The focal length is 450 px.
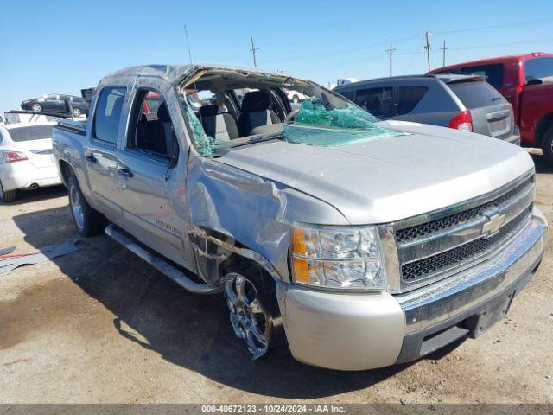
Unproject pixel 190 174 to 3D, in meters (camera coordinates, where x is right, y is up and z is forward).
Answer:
(-0.57, 0.22, 3.00)

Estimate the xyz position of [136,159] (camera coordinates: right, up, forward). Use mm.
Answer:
(-1138, 391, 3664)

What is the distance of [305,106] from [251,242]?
1944 millimetres

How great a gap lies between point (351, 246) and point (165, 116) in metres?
2.23

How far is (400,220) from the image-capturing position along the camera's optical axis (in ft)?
6.95

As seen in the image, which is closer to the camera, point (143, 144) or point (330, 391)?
point (330, 391)

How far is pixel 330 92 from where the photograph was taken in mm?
4336

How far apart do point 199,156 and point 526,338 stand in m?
2.45

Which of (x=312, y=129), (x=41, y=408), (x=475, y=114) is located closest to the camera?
(x=41, y=408)

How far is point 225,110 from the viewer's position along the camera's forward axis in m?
5.07

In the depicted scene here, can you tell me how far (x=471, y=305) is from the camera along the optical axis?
2.29 meters

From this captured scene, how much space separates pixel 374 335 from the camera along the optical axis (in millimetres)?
2090

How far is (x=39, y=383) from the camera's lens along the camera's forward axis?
116 inches

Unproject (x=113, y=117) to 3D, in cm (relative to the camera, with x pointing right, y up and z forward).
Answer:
(-156, 86, 430)

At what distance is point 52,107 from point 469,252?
16.9m

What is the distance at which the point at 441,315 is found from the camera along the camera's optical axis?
220cm

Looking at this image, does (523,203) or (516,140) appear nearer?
(523,203)

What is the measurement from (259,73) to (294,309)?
2.61m

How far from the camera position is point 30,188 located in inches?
325

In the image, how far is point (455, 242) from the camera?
2.29 meters

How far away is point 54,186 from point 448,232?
8434 mm

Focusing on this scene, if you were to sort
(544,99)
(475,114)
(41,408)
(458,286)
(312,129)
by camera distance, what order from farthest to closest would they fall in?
(544,99) > (475,114) > (312,129) > (41,408) > (458,286)

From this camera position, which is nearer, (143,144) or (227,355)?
(227,355)
